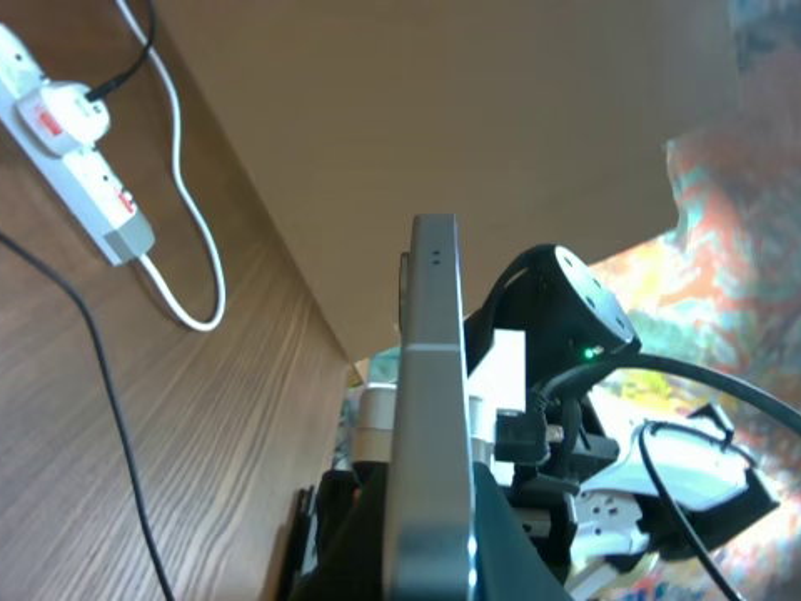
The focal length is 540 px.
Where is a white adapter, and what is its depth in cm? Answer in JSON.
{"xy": [55, 124], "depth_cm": 41.0}
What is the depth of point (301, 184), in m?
0.888
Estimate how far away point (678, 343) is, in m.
2.768
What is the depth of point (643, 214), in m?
0.942
